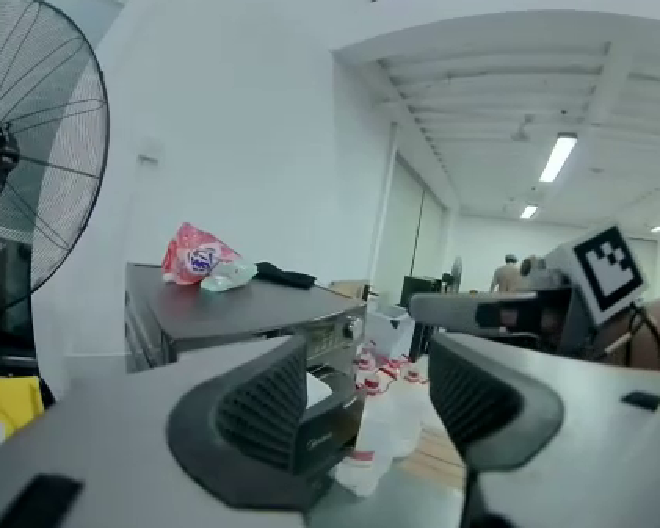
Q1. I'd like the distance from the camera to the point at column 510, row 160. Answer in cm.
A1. 256 cm

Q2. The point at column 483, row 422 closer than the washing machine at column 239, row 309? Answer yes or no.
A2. yes

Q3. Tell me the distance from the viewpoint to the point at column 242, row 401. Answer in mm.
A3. 81 mm

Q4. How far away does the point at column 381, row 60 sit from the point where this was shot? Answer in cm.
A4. 162 cm

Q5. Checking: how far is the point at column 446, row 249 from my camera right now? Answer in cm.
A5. 490 cm

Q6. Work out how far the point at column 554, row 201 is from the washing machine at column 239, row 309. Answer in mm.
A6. 5257 mm

